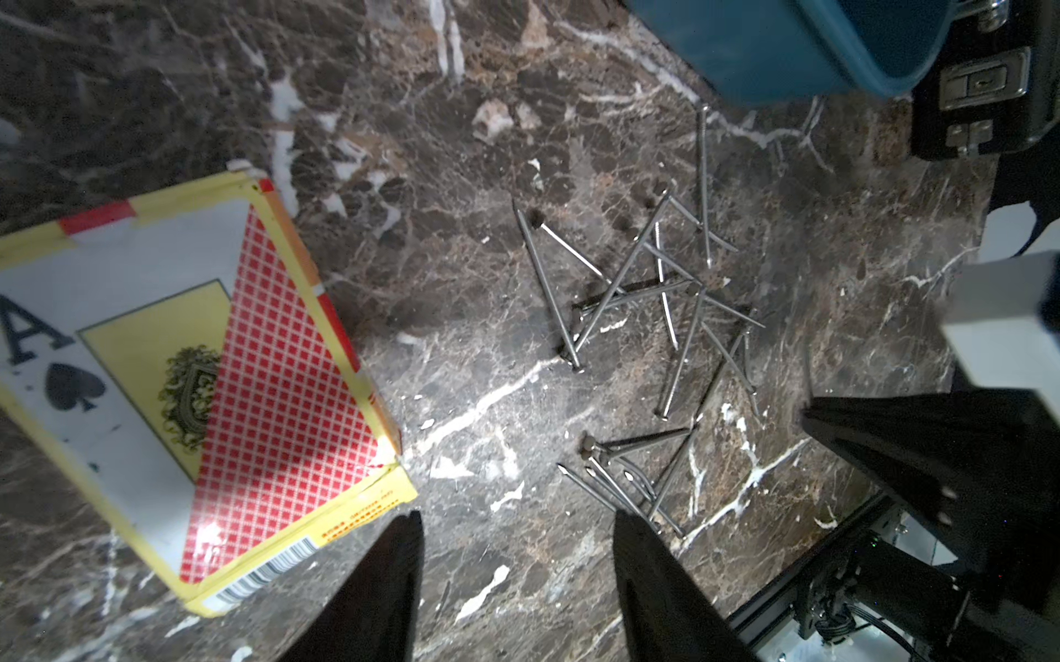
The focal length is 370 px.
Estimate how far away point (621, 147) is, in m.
0.168
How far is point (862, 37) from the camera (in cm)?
17.2
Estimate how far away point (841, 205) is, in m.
0.268
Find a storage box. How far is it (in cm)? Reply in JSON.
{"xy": [791, 52], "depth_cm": 13.8}
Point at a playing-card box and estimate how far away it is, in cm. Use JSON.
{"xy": [189, 372], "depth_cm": 9.4}
